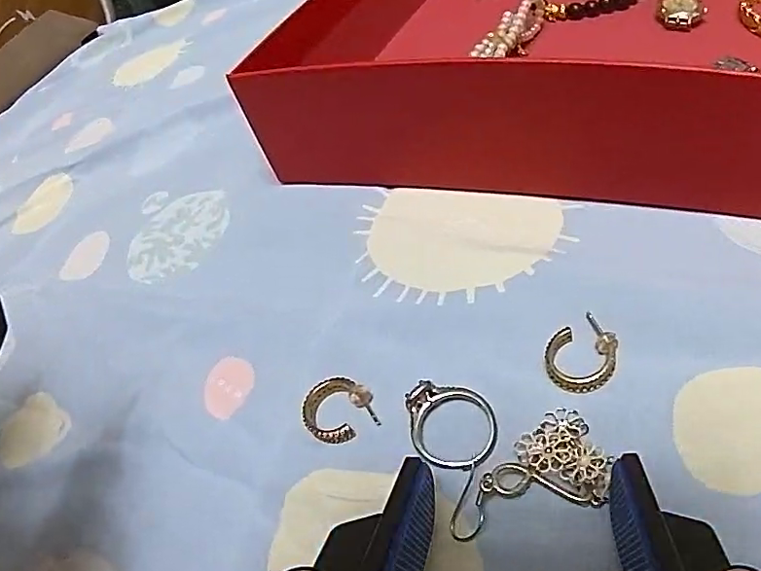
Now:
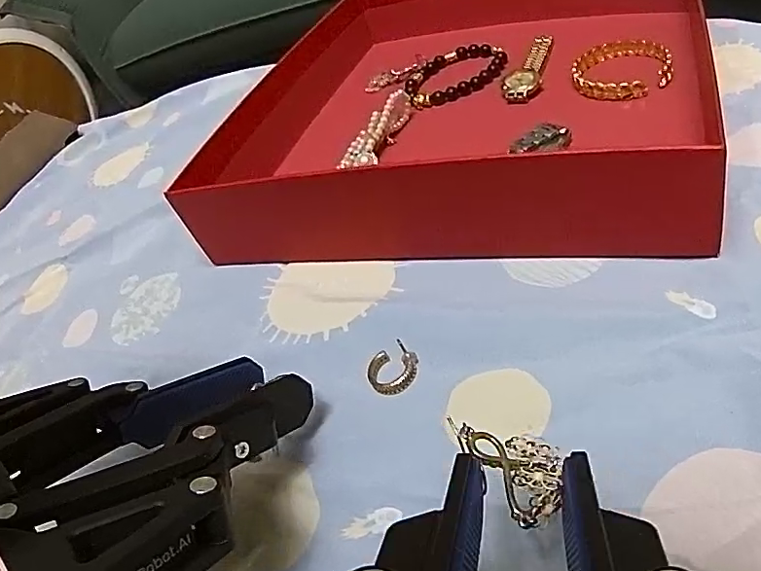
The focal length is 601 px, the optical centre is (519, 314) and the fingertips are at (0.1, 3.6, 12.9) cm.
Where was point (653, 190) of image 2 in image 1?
out of view
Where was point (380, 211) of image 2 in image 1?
[537, 126]
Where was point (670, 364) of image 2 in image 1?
out of view
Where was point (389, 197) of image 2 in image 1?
[553, 108]
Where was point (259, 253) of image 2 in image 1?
[349, 170]
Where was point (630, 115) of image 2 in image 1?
out of view
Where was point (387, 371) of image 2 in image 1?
[571, 358]
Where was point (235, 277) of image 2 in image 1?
[313, 202]
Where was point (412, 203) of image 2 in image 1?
[584, 121]
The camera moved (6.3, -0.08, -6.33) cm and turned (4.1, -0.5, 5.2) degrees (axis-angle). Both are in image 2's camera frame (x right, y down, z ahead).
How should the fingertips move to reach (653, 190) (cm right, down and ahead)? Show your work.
Same point in image 1: out of view, so can't triangulate
Depth: about 19.3 cm
Right of the camera: about 4.4 cm
Down from the camera: about -4.1 cm
Offset = (right, down, depth) - fingertips = (4.4, -4.1, 19.3) - (0.1, 3.6, 12.9) = (4.3, -7.7, 6.4) cm
Between the fingers? no
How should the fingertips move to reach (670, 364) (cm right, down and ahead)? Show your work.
Same point in image 1: out of view, so can't triangulate
Depth: about 18.7 cm
Right of the camera = (x - centre x) * depth / focal length = (670 - 519) * 18.7 / 601 = 4.7 cm
Down from the camera = (y - centre y) * depth / focal length = (364 - 314) * 18.7 / 601 = 1.6 cm
Offset = (right, down, depth) - fingertips = (4.7, 1.6, 18.7) - (0.1, 3.6, 12.9) = (4.6, -2.0, 5.8) cm
Between the fingers? no
